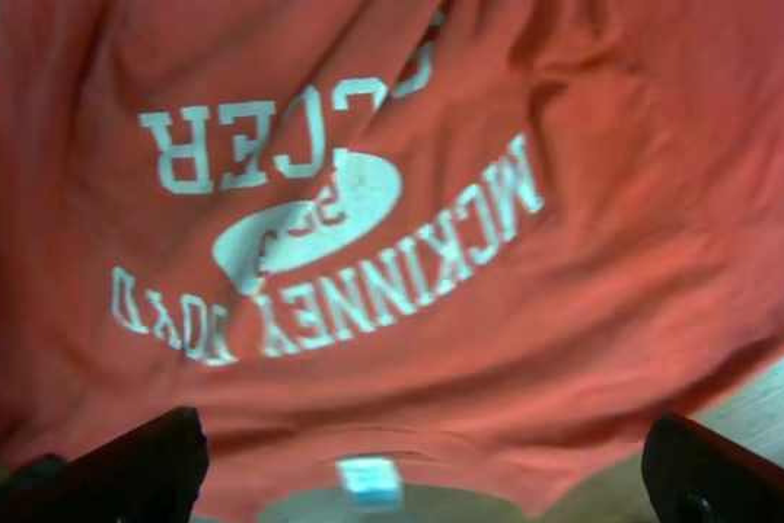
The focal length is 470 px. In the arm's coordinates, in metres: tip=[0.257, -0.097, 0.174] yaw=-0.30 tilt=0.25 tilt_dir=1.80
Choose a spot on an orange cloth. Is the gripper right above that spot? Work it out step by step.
Orange cloth: pixel (426, 232)
Where the gripper would land: (467, 253)
Gap right in the image ≈ -0.024 m
Gap up in the image ≈ 0.013 m
Image right, in the arm's axes = (cos(yaw), sin(yaw)) = (cos(-0.30), sin(-0.30)) = (0.955, -0.296)
Image up, in the arm's axes = (-sin(yaw), cos(yaw)) = (0.296, 0.955)
Move = gap right × image right + gap up × image up = -0.024 × (0.955, -0.296) + 0.013 × (0.296, 0.955) = (-0.019, 0.020) m
Target = tip + move = (0.257, -0.097) + (-0.019, 0.020) = (0.238, -0.077) m
Distance to move = √((-0.019)² + 0.020²) = 0.028 m
Lined up (within 0.02 m)? 0.028 ≥ 0.02, so no
